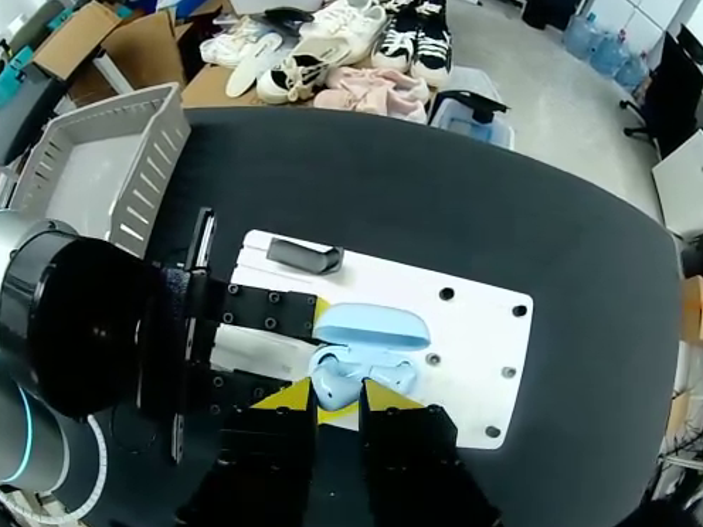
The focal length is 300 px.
<question>Which of the two, pixel 573,262 or pixel 512,373, is further from the camera?</question>
<answer>pixel 573,262</answer>
<question>Which is at less depth: pixel 523,121 or pixel 408,68?</question>
<answer>pixel 408,68</answer>
<question>Given pixel 427,170 and pixel 457,82, return the one closer to the camera.</question>
<answer>pixel 427,170</answer>
<question>If I drew a straight line from pixel 512,373 to pixel 408,68, how long would it be in inches? Digits only.</question>
<answer>28.5</answer>
